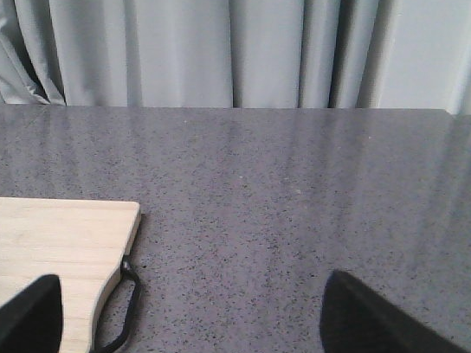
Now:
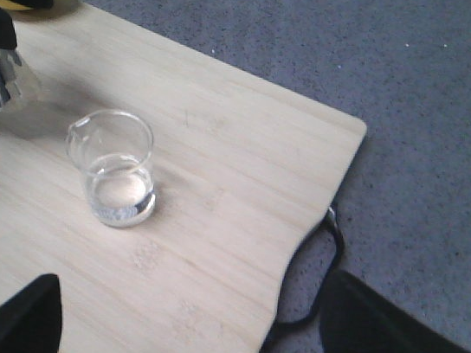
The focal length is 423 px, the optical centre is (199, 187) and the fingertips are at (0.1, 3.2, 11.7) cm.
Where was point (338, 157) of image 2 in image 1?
[121, 227]
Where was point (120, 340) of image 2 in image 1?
out of view
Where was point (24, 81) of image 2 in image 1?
out of view
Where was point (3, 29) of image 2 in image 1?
out of view
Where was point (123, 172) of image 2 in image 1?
out of view
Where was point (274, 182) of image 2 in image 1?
[73, 258]
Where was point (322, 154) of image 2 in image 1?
[108, 229]
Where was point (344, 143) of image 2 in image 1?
[124, 217]
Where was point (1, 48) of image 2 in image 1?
out of view
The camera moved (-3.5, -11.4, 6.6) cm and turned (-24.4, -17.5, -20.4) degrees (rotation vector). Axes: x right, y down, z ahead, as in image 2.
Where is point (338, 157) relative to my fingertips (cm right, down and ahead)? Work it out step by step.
Same point in image 1: (121, 227)
Lens distortion: small
Corrected for the turn = (121, 227) rotated by (24.4, 17.5, 20.4) degrees = (274, 36)
Disparity in y = 36 - 157 = -121 px
Pixels from centre = 36 - 187 = -151 px
Depth = (focal length * move down - pixels from centre * move ahead) / disparity = (423 * (-11.4) - (-151) * 6.6) / (-121) = (-4822.2 - (-996.6)) / (-121) = -3825.6 / (-121) = 31.6 cm
Right of the camera = (x - centre x) * depth / focal length = (338 - 199) * 31.6 / 423 = 10.4 cm
Down from the camera = (y - centre y) * depth / focal length = (157 - 187) * 31.6 / 423 = -2.2 cm
Offset = (right, down, depth) - fingertips = (10.4, -2.2, 31.6) - (0.1, 3.2, 11.7) = (10.3, -5.4, 19.9) cm
Between the fingers? no
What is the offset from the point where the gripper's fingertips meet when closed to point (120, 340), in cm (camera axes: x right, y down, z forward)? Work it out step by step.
Same point in image 1: out of view, so can't triangulate
Estimated depth ~ 23.6 cm
Right of the camera = (x - centre x) * depth / focal length = (120 - 199) * 23.6 / 423 = -4.4 cm
Down from the camera = (y - centre y) * depth / focal length = (340 - 187) * 23.6 / 423 = 8.5 cm
Offset = (right, down, depth) - fingertips = (-4.4, 8.5, 23.6) - (0.1, 3.2, 11.7) = (-4.5, 5.3, 11.9) cm
Between the fingers? no
